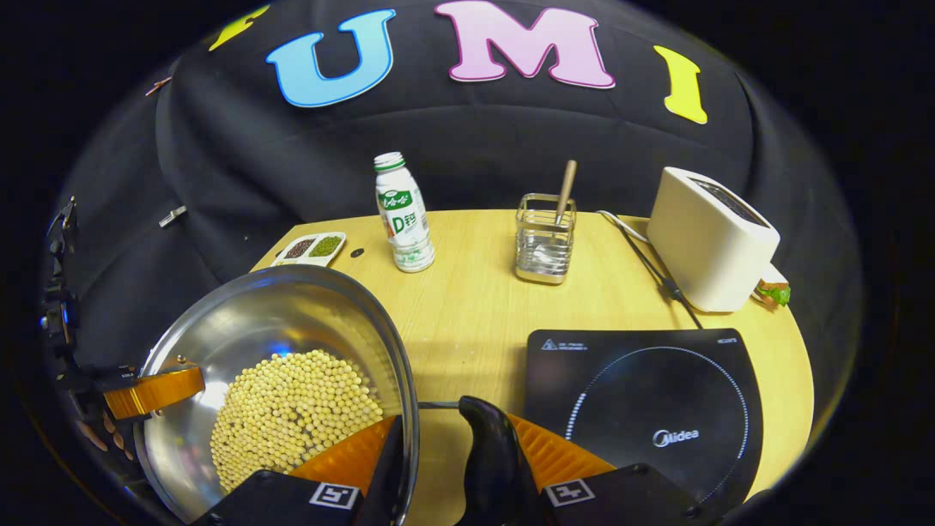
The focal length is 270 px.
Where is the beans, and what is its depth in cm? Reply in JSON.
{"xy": [292, 412], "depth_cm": 18.2}
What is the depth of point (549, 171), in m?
0.566
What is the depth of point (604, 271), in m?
0.378
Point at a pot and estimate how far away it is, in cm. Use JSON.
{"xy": [275, 326], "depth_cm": 21.5}
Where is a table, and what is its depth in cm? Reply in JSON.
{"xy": [464, 309], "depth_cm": 36.1}
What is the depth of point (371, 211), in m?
0.680
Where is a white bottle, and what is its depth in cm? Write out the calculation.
Pixel: (402, 210)
Endpoints: (381, 217), (425, 206)
Span in pixels = √((425 - 381)² + (217 - 206)²) = 45 px
Physical span ≈ 6.3 cm
Depth = focal length · physical span / span in pixels = 270 · 6.3 / 45 = 37.8 cm
